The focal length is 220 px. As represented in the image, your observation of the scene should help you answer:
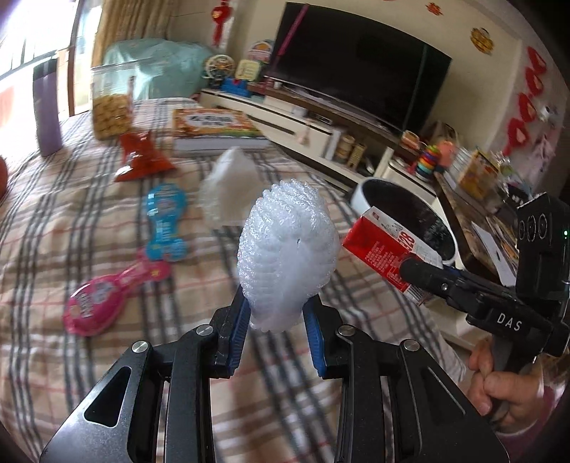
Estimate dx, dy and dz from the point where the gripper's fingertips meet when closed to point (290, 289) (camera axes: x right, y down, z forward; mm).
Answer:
(7, -11, -38)

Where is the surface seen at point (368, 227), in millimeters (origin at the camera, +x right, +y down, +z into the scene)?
(70, -5, 154)

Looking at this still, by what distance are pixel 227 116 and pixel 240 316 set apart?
1.369 feet

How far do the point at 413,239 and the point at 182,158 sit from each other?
0.302m

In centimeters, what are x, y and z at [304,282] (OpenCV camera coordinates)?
(1.2, 2.0, 9.1)

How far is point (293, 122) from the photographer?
52.55 inches

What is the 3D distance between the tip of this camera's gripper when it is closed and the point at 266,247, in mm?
53

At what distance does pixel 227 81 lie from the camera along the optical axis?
57.38 inches

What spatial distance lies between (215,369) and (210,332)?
0.62 inches

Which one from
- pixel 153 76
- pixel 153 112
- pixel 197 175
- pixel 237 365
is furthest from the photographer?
pixel 153 76

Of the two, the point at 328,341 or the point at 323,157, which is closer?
the point at 328,341

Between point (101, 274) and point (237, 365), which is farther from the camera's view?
point (101, 274)

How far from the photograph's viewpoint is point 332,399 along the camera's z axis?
124 mm

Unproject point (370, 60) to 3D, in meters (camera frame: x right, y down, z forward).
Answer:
(0.618, -1.123, 0.980)

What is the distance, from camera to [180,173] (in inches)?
9.84

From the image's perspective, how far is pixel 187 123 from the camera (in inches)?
13.11

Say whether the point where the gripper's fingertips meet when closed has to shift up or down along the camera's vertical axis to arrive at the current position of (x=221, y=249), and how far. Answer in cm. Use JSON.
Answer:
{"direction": "up", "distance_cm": 2.1}

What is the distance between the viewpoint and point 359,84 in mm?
1127

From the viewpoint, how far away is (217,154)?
1.046 feet

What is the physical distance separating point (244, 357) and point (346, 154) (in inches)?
57.13

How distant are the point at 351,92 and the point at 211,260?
4.998ft

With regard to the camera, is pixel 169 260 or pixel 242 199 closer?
pixel 169 260

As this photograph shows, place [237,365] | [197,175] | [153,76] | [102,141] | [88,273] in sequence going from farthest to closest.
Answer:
[153,76], [102,141], [197,175], [88,273], [237,365]

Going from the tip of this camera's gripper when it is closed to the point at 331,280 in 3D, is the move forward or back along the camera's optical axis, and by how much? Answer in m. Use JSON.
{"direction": "forward", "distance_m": 0.074}

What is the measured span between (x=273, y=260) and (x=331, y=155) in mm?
1435

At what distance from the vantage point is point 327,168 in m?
1.417

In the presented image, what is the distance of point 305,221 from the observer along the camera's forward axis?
80mm
